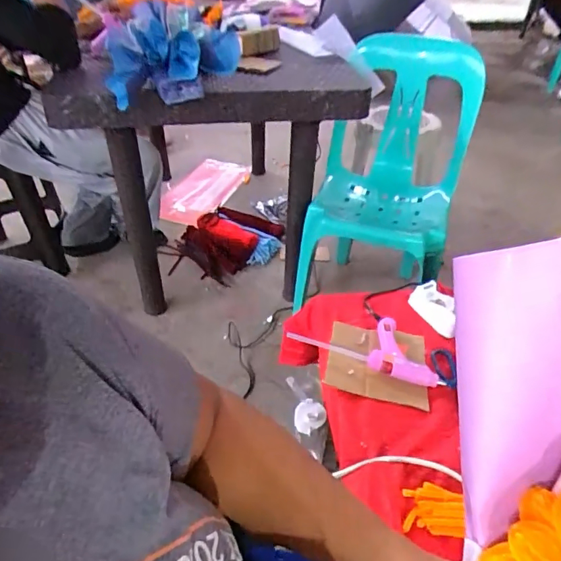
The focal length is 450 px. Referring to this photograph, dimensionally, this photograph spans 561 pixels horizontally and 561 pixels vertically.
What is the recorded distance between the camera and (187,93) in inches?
38.11

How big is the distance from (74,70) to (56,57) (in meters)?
0.130

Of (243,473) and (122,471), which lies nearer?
(122,471)

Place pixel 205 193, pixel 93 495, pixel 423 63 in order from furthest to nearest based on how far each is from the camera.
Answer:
pixel 205 193, pixel 423 63, pixel 93 495

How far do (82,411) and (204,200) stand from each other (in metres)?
2.112

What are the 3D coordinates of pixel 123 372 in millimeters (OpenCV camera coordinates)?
(-94, 55, 270)

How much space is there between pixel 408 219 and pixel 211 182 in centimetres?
132.8

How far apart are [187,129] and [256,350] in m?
1.664

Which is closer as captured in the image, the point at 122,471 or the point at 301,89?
the point at 122,471

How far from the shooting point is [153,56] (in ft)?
3.321

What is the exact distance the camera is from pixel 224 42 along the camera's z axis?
0.987m

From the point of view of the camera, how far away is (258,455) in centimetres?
42.4

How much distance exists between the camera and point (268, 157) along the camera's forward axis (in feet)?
7.479

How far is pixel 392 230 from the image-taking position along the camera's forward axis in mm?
1225

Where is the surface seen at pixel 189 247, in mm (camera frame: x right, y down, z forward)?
(-372, -133, 1845)

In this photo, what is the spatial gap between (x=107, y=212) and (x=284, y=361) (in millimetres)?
1193

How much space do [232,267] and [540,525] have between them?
1.534 metres

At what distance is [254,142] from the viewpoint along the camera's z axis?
225.1 centimetres

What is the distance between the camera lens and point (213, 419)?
0.435m

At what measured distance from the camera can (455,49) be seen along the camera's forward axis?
1.211 meters

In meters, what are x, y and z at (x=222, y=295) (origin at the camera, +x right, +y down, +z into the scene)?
(-0.207, 0.055, 1.621)

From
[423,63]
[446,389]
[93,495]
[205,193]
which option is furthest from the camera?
[205,193]

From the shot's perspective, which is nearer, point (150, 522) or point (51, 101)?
point (150, 522)
